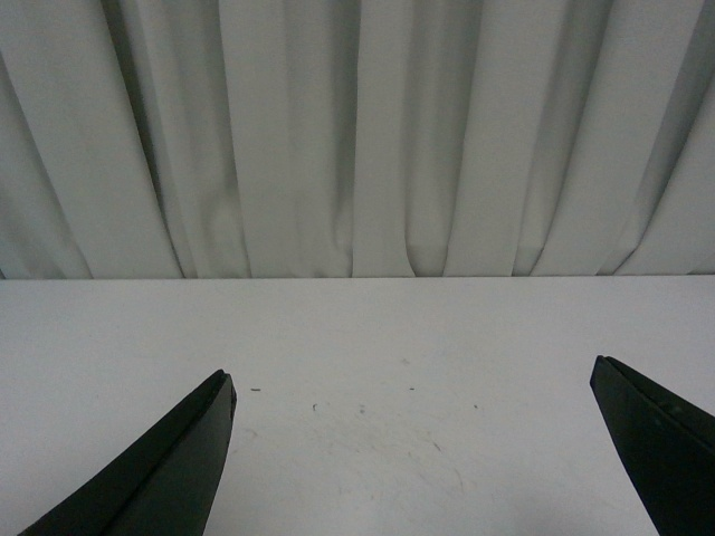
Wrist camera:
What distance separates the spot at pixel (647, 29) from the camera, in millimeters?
approx. 410 mm

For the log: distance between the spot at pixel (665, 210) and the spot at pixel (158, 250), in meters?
approx. 0.62 m

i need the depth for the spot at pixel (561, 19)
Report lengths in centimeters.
approx. 41 cm

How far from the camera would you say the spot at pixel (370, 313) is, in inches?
approx. 23 in

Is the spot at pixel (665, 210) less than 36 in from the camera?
yes

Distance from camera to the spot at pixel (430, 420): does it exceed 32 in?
no

